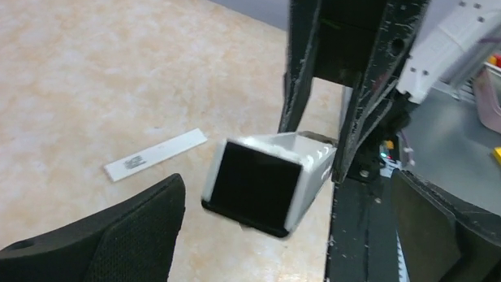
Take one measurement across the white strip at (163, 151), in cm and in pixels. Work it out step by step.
Real span ≈ 15.0 cm
Opposite edges: (108, 174), (204, 135)
Span in the image = √((204 − 108)² + (174 − 135)²) = 104 px
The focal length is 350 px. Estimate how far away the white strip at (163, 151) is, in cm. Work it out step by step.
Depth = focal length × real span / span in the image = 350 × 15.0 / 104 = 50.5 cm
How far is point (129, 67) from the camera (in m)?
0.60
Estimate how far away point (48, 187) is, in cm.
44.1
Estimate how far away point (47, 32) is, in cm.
58.4
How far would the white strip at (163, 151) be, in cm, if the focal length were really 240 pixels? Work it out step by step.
Depth = focal length × real span / span in the image = 240 × 15.0 / 104 = 34.6 cm
